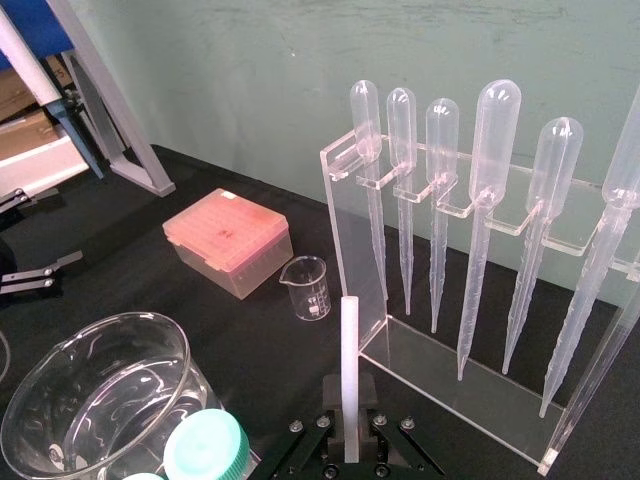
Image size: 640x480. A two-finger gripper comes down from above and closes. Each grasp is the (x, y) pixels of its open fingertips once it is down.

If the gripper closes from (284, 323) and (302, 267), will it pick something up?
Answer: Yes

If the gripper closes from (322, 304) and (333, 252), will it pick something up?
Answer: No

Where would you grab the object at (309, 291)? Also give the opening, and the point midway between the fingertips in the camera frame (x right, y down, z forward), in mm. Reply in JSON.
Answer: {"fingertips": [[275, 303], [340, 285]], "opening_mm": 63, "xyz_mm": [-14, 44, 366]}

